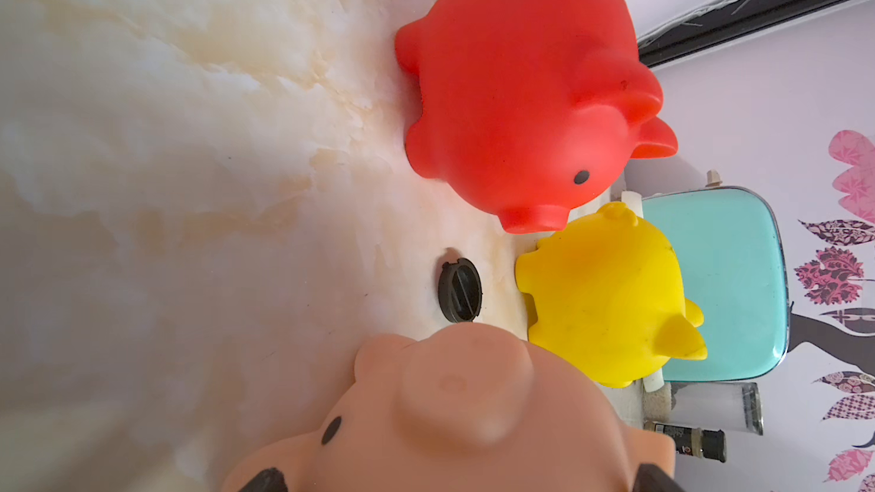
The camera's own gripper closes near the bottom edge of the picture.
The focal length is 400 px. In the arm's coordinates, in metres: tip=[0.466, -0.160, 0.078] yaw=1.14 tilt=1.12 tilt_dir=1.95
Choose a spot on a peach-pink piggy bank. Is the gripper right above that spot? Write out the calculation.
Peach-pink piggy bank: at (462, 475)
Spot straight below the gripper: (453, 491)
Gap right in the image ≈ -0.011 m (measured in the arm's xy plane; from this camera angle, the point appears right of the landing spot)
Gap up in the image ≈ 0.007 m
Image right, in the arm's axes = (cos(yaw), sin(yaw)) = (cos(1.14), sin(1.14)) = (0.418, 0.909)
Image up, in the arm's axes = (-sin(yaw), cos(yaw)) = (-0.909, 0.418)
Move = gap right × image right + gap up × image up = -0.011 × (0.418, 0.909) + 0.007 × (-0.909, 0.418) = (-0.011, -0.007) m
Goal = tip + move = (0.466, -0.160) + (-0.011, -0.007) = (0.455, -0.167) m
Length of the move = √((-0.011)² + (-0.007)²) = 0.013 m
Lined up (within 0.02 m)? 0.013 < 0.02, so yes
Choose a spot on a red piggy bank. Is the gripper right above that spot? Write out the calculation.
Red piggy bank: at (540, 94)
Spot straight below the gripper: (453, 491)
Gap right in the image ≈ 0.044 m
Gap up in the image ≈ 0.124 m
Image right, in the arm's axes = (cos(yaw), sin(yaw)) = (cos(1.14), sin(1.14)) = (0.418, 0.909)
Image up, in the arm's axes = (-sin(yaw), cos(yaw)) = (-0.909, 0.418)
Move = gap right × image right + gap up × image up = 0.044 × (0.418, 0.909) + 0.124 × (-0.909, 0.418) = (-0.094, 0.092) m
Goal = tip + move = (0.466, -0.160) + (-0.094, 0.092) = (0.372, -0.068) m
Length of the move = √((-0.094)² + 0.092²) = 0.132 m
Lined up (within 0.02 m)? 0.132 ≥ 0.02, so no
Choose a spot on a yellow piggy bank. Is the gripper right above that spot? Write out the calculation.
Yellow piggy bank: at (619, 320)
Spot straight below the gripper: (453, 491)
Gap right in the image ≈ 0.183 m
Gap up in the image ≈ 0.055 m
Image right, in the arm's axes = (cos(yaw), sin(yaw)) = (cos(1.14), sin(1.14)) = (0.418, 0.909)
Image up, in the arm's axes = (-sin(yaw), cos(yaw)) = (-0.909, 0.418)
Move = gap right × image right + gap up × image up = 0.183 × (0.418, 0.909) + 0.055 × (-0.909, 0.418) = (0.026, 0.189) m
Goal = tip + move = (0.466, -0.160) + (0.026, 0.189) = (0.492, 0.029) m
Length of the move = √(0.026² + 0.189²) = 0.191 m
Lined up (within 0.02 m)? 0.191 ≥ 0.02, so no
